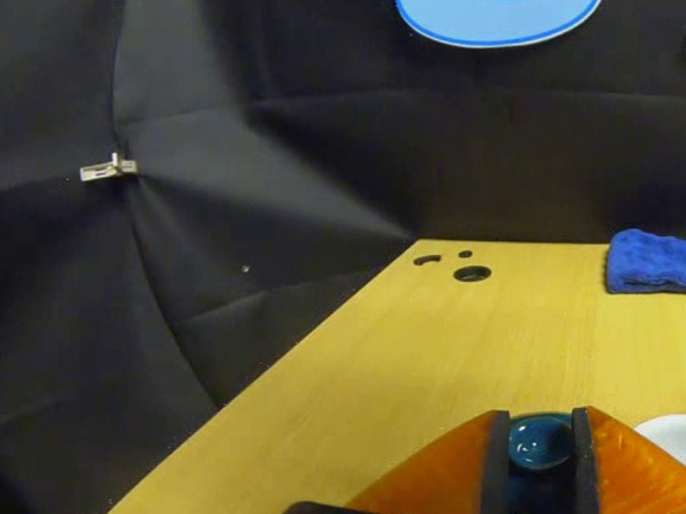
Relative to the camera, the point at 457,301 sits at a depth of 52.0 centimeters.
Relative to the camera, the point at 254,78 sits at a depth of 66.5 centimeters.
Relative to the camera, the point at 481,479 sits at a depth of 9.6 centimeters.
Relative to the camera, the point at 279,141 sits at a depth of 70.9 centimeters.
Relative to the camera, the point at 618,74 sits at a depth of 40.4 centimeters.
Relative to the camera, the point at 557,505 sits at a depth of 9.4 centimeters.
